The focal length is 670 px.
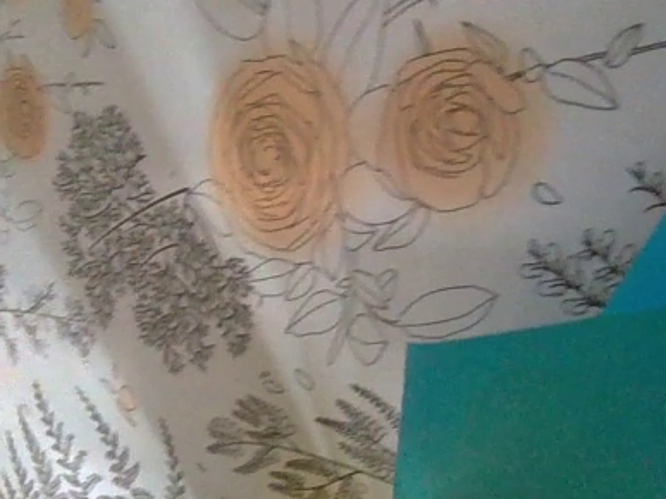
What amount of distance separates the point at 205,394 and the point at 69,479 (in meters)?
0.090

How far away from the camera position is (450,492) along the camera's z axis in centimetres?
8.5

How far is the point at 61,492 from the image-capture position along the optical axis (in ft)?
0.749

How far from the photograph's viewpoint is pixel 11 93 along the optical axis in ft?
0.688

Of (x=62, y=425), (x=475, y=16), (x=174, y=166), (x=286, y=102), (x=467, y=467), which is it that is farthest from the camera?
(x=62, y=425)

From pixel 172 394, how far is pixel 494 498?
0.113 meters

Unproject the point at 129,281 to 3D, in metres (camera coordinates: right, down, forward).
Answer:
(-0.054, 0.009, 0.181)

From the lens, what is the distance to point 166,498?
0.184m

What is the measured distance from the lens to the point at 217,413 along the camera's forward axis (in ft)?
0.535

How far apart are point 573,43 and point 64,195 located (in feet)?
0.494

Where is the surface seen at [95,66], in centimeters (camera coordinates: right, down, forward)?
(-6.0, -4.6, 17.8)

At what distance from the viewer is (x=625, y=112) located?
93 millimetres

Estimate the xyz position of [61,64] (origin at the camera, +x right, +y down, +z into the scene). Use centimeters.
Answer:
(-7.3, -4.9, 18.9)

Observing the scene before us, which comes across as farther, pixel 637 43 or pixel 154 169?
pixel 154 169

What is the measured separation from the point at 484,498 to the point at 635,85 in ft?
0.194

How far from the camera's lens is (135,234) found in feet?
0.579

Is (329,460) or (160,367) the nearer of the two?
(329,460)

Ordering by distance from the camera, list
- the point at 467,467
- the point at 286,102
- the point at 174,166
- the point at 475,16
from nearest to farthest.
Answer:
the point at 467,467, the point at 475,16, the point at 286,102, the point at 174,166

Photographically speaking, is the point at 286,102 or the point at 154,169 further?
the point at 154,169

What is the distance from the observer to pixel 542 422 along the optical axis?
7.8 centimetres

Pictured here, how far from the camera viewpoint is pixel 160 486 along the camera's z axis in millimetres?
185

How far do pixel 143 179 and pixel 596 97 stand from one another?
0.370 ft

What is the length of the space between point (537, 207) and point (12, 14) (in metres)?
0.169
